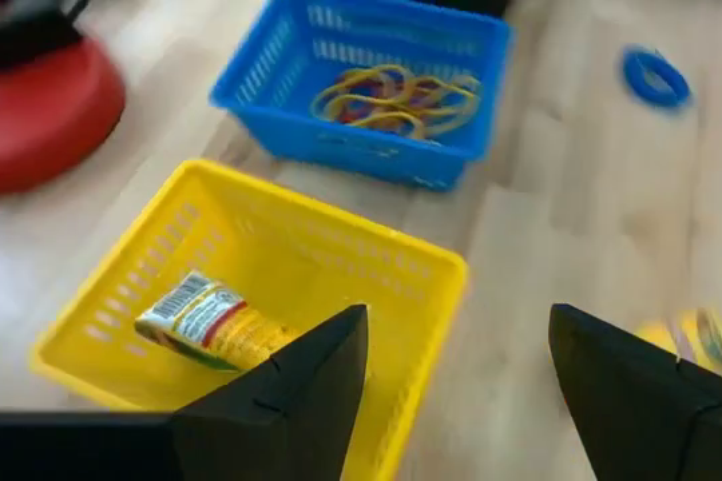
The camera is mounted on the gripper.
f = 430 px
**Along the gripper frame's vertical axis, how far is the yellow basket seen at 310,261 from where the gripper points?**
39 mm down

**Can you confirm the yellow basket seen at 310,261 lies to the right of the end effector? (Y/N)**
N

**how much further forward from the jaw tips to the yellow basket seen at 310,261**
approximately 136 mm

